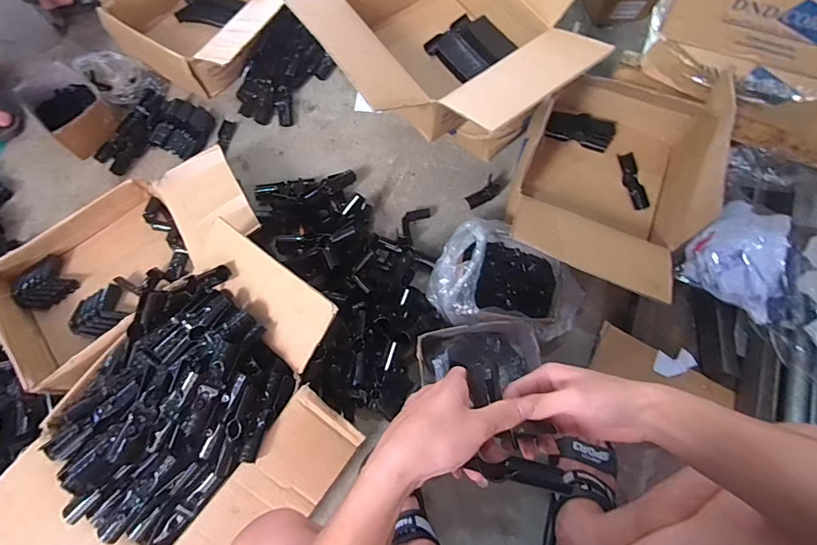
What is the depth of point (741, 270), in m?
0.735
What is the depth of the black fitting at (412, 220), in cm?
91.1
